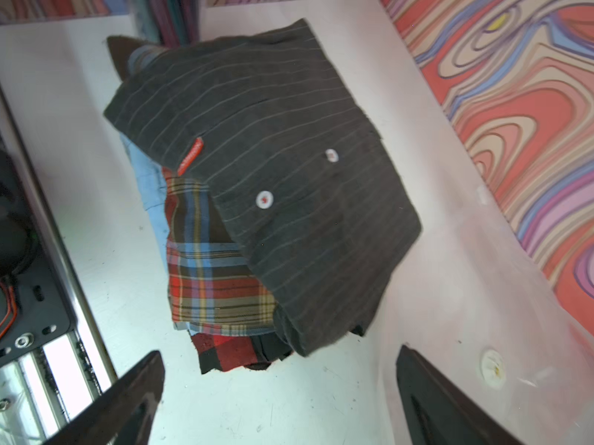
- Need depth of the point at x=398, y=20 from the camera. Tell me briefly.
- The depth of the point at x=398, y=20 is 59.7cm.
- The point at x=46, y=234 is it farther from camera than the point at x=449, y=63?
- No
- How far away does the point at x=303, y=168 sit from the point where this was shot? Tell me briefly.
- The point at x=303, y=168 lies at roughly 19.4cm from the camera.
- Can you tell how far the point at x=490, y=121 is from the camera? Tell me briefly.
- The range from the camera to the point at x=490, y=121 is 53.9cm.
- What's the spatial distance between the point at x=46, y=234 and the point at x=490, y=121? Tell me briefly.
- Taking depth into account, the point at x=46, y=234 and the point at x=490, y=121 are 75.6cm apart.
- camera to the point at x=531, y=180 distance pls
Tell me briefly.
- The distance from the camera to the point at x=531, y=180 is 52.4cm.
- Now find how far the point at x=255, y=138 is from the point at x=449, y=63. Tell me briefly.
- The straight-line distance between the point at x=449, y=63 and the point at x=255, y=138 is 58.1cm.
